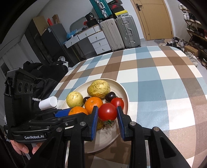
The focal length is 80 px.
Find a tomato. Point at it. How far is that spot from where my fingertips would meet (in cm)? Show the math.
Where the fingertips would meet: at (107, 111), depth ≈ 12.9 cm
Tomato: at (107, 111), depth ≈ 11.0 cm
Forward = object depth − fingertip depth = 11.0 − 12.9 = -1.9 cm
Right of the fingertips ≈ -0.1 cm
Down from the fingertips ≈ -0.5 cm
Straight-line distance = √(forward² + right² + down²) = √((-1.9)² + (-0.1)² + (-0.5)²) = 2.0 cm
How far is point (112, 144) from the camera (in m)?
0.12
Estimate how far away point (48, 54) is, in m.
1.81
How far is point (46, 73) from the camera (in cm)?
58.6
